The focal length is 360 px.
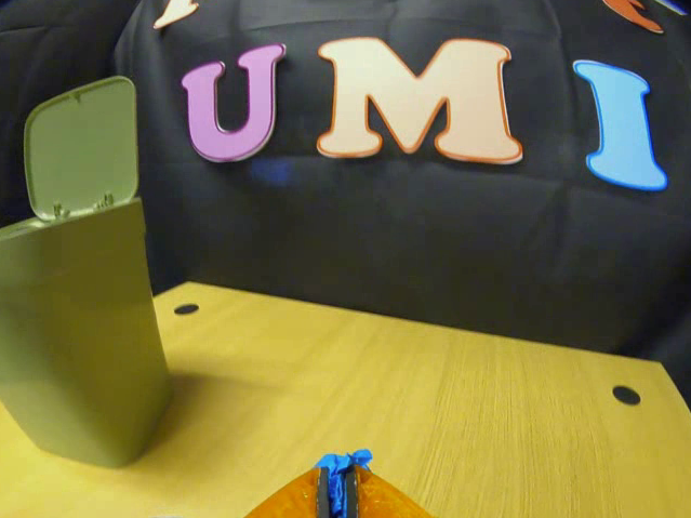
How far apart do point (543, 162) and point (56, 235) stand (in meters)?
0.67

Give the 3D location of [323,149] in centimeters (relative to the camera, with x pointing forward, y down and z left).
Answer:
(64.6, -24.4, 4.0)

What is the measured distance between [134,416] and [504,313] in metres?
0.63

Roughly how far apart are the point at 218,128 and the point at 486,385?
78.2 centimetres

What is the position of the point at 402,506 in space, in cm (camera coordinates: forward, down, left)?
(8.5, 9.1, -2.0)

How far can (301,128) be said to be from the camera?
0.65 metres

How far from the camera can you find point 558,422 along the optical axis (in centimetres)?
36.2

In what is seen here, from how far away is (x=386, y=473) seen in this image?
0.971 ft

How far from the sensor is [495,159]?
0.55m

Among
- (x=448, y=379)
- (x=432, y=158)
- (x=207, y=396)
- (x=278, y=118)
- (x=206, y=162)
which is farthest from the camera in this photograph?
(x=206, y=162)

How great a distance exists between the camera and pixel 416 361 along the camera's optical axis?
1.735 ft

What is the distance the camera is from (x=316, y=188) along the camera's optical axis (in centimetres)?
67.3

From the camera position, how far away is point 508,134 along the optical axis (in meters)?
0.53

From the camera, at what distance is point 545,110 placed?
49.7 centimetres

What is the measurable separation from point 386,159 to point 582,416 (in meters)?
0.58

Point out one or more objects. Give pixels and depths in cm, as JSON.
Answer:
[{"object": "tabletop", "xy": [468, 440], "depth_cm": 34.4}]

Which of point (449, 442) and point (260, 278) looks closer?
point (449, 442)

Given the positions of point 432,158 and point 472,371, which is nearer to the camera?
point 472,371
